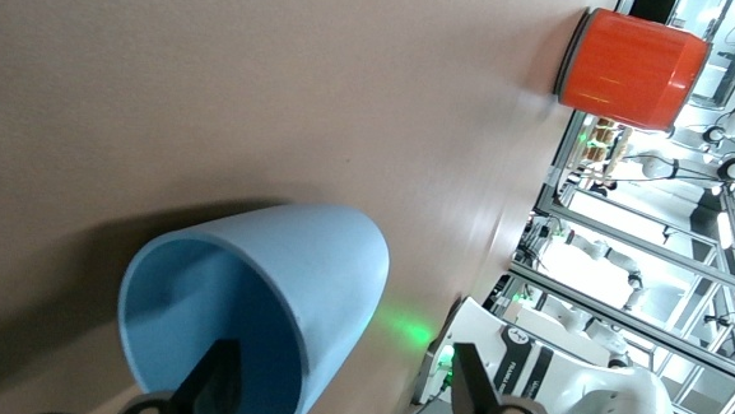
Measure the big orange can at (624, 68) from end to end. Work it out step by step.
Physical size: about 20.2 cm
Edge pixels: (568, 51), (691, 89)
Size in pixels = sqrt((691 - 568)^2 + (89 - 51)^2) = 129 px
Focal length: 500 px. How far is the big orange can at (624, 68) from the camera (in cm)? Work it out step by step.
Distance from the camera = focal length * physical size / size in pixels = 500 * 20.2 / 129 = 78.3 cm
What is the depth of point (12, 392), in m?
0.148
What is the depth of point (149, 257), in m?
0.163
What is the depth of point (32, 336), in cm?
14.6
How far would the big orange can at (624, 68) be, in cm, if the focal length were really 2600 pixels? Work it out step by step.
Distance from the camera = focal length * physical size / size in pixels = 2600 * 20.2 / 129 = 407.1 cm
